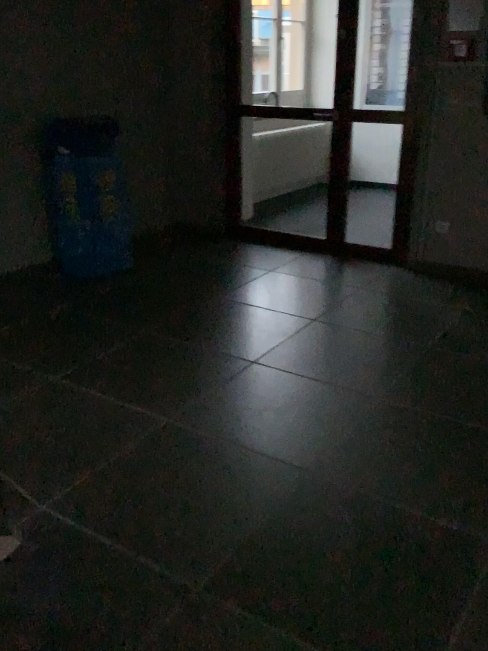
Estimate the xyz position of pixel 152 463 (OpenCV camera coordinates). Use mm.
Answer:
(-353, 530, 2498)

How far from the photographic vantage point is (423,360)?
3289mm

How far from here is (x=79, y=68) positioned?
453 cm

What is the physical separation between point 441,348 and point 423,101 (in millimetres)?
1923

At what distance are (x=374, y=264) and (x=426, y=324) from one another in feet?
3.70

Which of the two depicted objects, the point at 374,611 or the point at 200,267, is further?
the point at 200,267

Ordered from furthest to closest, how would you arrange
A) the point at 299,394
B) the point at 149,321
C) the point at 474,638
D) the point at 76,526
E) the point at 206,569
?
the point at 149,321 → the point at 299,394 → the point at 76,526 → the point at 206,569 → the point at 474,638

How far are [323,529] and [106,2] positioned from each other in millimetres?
4144

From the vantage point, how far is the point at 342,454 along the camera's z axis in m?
2.53

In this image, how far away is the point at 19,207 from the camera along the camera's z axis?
4411 millimetres

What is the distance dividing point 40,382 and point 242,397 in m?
0.97

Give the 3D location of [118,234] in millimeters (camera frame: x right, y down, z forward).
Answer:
(-871, -634, 4481)

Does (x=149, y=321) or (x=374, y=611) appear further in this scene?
(x=149, y=321)

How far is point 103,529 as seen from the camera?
216cm

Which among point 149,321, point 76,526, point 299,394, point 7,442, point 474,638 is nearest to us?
point 474,638

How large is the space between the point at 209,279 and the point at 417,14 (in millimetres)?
2254

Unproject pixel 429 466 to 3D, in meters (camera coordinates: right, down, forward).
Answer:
(0.70, 0.53, 2.45)

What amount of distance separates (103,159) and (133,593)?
303cm

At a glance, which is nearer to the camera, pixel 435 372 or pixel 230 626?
pixel 230 626

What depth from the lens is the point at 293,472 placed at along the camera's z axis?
7.97ft

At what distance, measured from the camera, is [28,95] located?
4.24 meters

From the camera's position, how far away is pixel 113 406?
9.49ft

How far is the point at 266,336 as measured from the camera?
3.58 m
